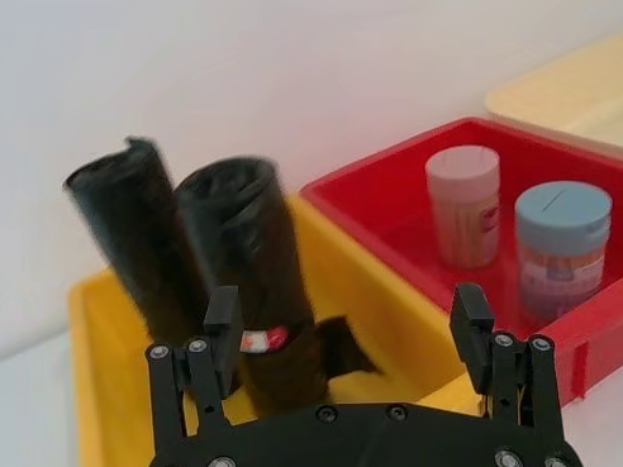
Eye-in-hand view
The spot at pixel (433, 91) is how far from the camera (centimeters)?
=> Estimated at 51.1 cm.
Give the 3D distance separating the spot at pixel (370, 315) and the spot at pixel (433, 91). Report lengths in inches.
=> I get 11.5 in.
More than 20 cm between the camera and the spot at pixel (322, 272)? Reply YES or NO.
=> YES
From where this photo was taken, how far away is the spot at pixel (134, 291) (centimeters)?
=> Close to 27.4 cm.
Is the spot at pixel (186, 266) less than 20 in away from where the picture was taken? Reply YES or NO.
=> YES
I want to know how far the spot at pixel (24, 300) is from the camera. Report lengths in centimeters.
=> About 41.8 cm from the camera.
